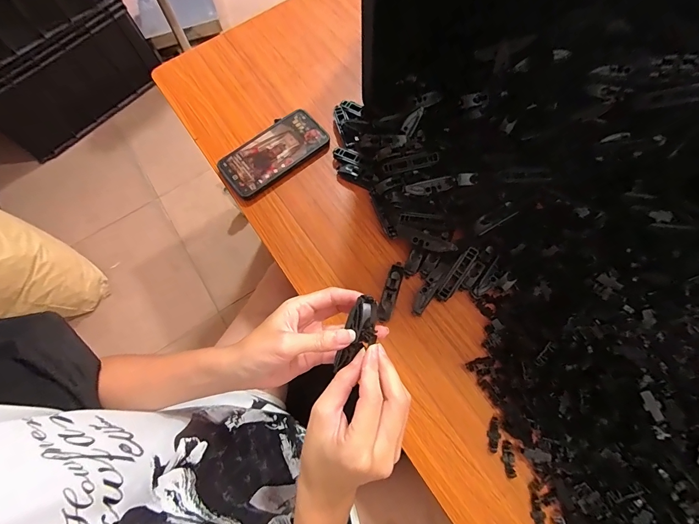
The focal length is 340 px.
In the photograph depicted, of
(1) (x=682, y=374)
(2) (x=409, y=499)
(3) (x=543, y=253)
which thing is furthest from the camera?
(2) (x=409, y=499)

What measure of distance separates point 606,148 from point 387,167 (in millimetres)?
292

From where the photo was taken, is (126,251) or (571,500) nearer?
(571,500)

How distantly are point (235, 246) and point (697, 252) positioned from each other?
3.707ft

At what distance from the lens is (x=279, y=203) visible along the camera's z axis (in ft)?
1.64

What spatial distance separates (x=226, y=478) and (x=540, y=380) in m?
0.35

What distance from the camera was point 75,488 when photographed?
216 mm

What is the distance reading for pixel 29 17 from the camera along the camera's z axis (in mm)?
1093

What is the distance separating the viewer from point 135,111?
4.835ft

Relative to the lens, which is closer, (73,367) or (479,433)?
(73,367)

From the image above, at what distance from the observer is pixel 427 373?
1.328 feet

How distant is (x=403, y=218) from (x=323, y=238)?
0.12 metres

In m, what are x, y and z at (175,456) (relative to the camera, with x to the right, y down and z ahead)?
(-0.151, 0.169, 0.297)

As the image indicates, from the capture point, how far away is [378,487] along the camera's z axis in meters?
0.52

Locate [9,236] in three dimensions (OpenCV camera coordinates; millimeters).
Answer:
(-907, -69, 911)

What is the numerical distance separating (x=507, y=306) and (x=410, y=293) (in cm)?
11.9

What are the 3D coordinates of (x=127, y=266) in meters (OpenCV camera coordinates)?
(-0.773, 0.016, 1.186)

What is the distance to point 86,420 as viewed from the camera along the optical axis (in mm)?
271

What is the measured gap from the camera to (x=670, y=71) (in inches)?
16.60

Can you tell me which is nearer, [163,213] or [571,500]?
[571,500]

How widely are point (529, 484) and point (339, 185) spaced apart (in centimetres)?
43.1

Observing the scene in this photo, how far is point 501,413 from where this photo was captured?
38.3 centimetres

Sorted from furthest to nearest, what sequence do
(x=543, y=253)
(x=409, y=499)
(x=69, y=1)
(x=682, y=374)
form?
(x=69, y=1)
(x=409, y=499)
(x=543, y=253)
(x=682, y=374)
